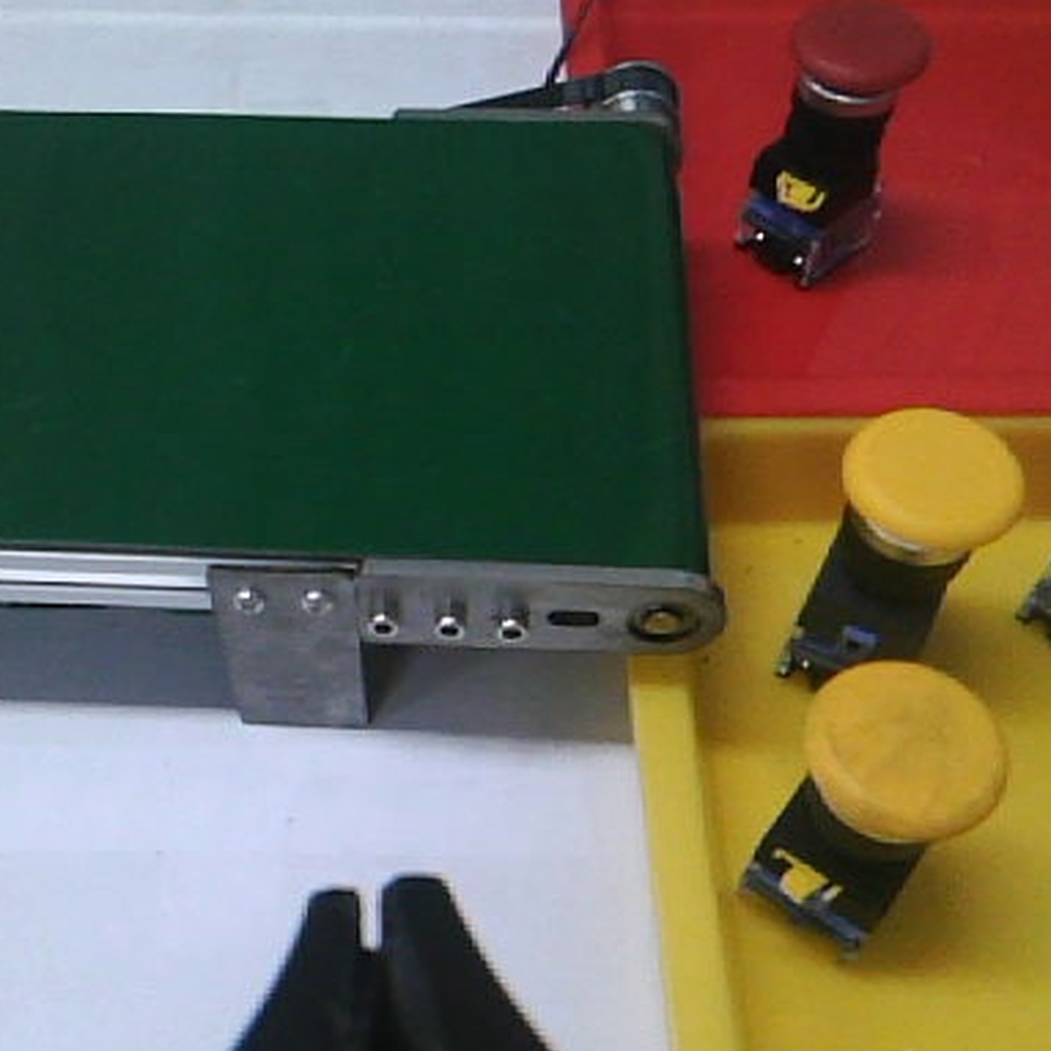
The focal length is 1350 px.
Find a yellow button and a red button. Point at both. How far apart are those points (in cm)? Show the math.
Yellow button: at (909, 764), depth ≈ 25.9 cm
Red button: at (860, 48), depth ≈ 37.4 cm
Difference across the image ≈ 18.7 cm
Depth difference = 37.4 - 25.9 = 11.5 cm
Straight-line distance = sqrt(difference across the image^2 + depth difference^2) = sqrt(18.7^2 + 11.5^2) = 22.0 cm
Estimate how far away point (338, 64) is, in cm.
50.3
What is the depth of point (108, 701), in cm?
36.3
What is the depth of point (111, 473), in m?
0.312
